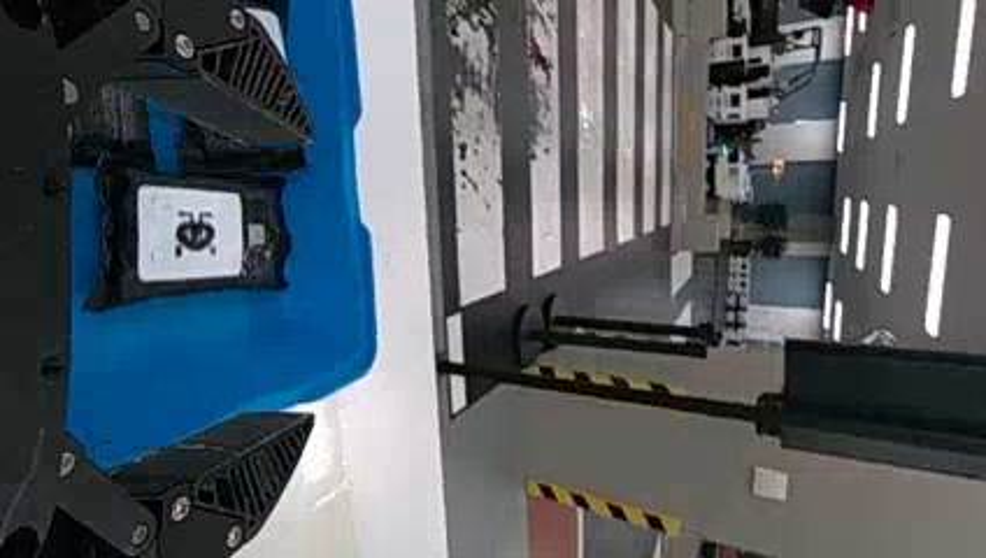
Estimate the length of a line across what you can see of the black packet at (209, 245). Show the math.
Real span ≈ 12.2 cm
Endpoints: (103, 237), (286, 251)
Span in pixels = sqrt((286 - 103)^2 + (251 - 237)^2) = 184 px
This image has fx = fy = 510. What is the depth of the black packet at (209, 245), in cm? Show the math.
Distance = focal length * real span / span in pixels = 510 * 12.2 / 184 = 33.8 cm
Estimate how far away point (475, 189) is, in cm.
213.4
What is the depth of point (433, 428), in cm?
61.9
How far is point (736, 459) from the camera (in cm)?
219.3
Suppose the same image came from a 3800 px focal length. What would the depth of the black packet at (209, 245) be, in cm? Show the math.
Distance = focal length * real span / span in pixels = 3800 * 12.2 / 184 = 252.0 cm
